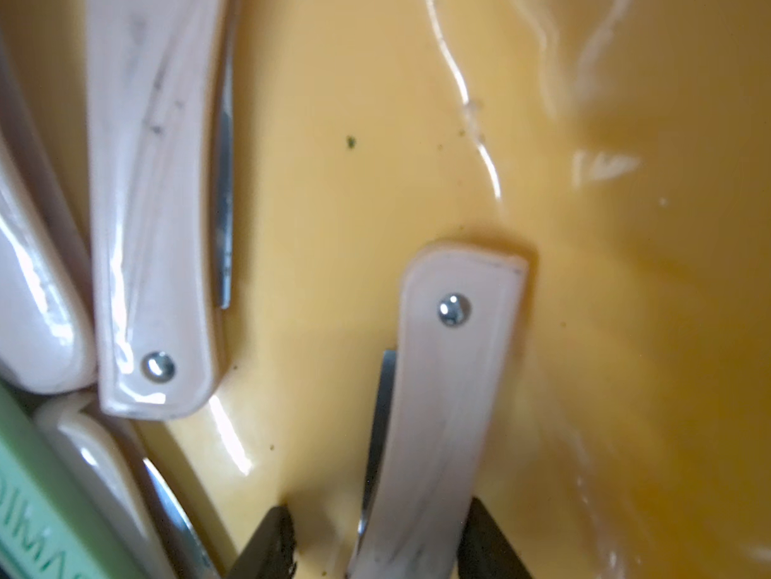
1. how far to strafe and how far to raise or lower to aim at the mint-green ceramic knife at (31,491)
left: 62 mm; up: 23 mm
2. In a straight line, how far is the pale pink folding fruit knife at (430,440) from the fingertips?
approximately 30 mm
